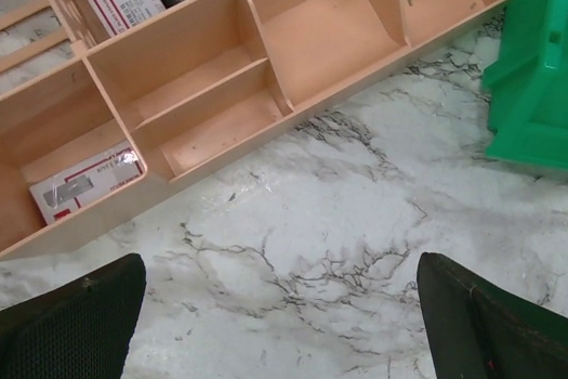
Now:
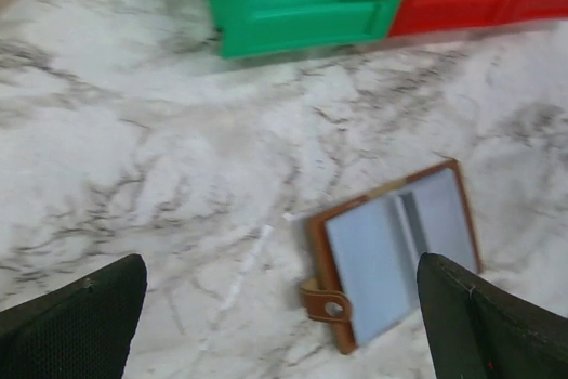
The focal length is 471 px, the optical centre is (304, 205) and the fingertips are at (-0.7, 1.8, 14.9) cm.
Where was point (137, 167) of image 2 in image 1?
[406, 244]
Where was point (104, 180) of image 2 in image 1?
[376, 245]
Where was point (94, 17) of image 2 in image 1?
[416, 114]
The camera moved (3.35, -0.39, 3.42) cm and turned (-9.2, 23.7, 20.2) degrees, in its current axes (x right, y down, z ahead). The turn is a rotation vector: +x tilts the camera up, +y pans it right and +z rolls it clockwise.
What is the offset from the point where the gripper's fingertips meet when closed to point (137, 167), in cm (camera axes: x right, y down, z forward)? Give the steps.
Same point in image 1: (406, 244)
Lens distortion: small
With the camera's turn undone = (406, 244) rotated by (9.2, -23.7, -20.2) degrees = (206, 166)
Disparity in x = 206 - 137 = 69 px
Pixels from centre = 206 - 304 = -98 px
Depth = (focal length × move right - pixels from centre × move ahead) / disparity = (471 × 3.35 - (-98) × 3.42) / 69 = (1577.85 - (-335.16)) / 69 = 1913.01 / 69 = 27.7 cm
Right of the camera = (x - centre x) × depth / focal length = (137 - 304) × 27.7 / 471 = -9.8 cm
Down from the camera = (y - centre y) × depth / focal length = (167 - 205) × 27.7 / 471 = -2.2 cm
From the fingertips = (right, down, depth) - fingertips = (-9.8, -2.2, 27.7) - (-0.7, 1.8, 14.9) = (-9.1, -4.0, 12.8) cm
Between the fingers? no
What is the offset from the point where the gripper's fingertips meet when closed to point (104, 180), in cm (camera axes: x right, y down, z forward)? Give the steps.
Same point in image 1: (376, 245)
Lens distortion: small
With the camera's turn undone = (376, 245) rotated by (9.2, -23.7, -20.2) degrees = (177, 177)
Disparity in x = 177 - 104 = 73 px
Pixels from centre = 177 - 304 = -127 px
Depth = (focal length × move right - pixels from centre × move ahead) / disparity = (471 × 3.35 - (-127) × 3.42) / 73 = (1577.85 - (-434.34)) / 73 = 2012.19 / 73 = 27.6 cm
Right of the camera = (x - centre x) × depth / focal length = (104 - 304) × 27.6 / 471 = -11.7 cm
Down from the camera = (y - centre y) × depth / focal length = (180 - 205) × 27.6 / 471 = -1.5 cm
From the fingertips = (right, down, depth) - fingertips = (-11.7, -1.5, 27.6) - (-0.7, 1.8, 14.9) = (-11.0, -3.3, 12.7) cm
Between the fingers? no
